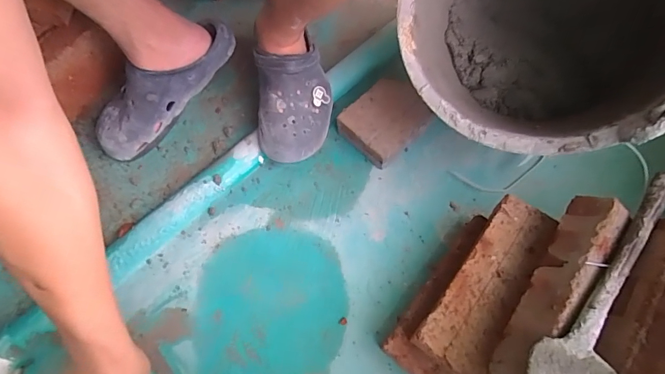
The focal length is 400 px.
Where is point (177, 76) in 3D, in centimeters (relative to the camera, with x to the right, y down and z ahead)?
(-22.8, -16.3, 58.7)

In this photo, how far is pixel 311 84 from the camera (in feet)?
1.950

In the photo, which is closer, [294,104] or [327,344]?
[327,344]

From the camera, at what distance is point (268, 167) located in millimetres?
630

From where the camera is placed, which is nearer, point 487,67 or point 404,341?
point 404,341

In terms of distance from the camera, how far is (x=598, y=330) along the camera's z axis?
1.174ft

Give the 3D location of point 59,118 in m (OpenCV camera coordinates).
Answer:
(-0.220, -0.055, 0.321)

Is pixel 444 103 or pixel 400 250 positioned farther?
pixel 400 250

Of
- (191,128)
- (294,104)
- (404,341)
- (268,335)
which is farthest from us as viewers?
(191,128)

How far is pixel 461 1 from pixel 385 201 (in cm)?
30.6

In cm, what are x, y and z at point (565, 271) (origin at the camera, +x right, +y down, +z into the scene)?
(23.2, 8.4, 39.8)

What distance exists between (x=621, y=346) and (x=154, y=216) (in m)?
0.563

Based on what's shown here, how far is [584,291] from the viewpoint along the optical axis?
0.385 meters

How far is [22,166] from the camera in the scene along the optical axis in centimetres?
29.3

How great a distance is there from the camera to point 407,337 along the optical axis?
47.6cm

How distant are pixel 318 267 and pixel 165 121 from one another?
0.325 meters

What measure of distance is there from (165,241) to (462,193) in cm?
44.0

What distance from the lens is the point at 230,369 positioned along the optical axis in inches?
20.13

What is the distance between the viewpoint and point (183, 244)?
0.583 meters

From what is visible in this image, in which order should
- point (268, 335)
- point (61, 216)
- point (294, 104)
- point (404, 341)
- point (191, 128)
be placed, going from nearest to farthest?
point (61, 216) → point (404, 341) → point (268, 335) → point (294, 104) → point (191, 128)

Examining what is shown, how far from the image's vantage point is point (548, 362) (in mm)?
350

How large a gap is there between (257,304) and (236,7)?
1.743ft

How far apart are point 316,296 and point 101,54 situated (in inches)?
19.84
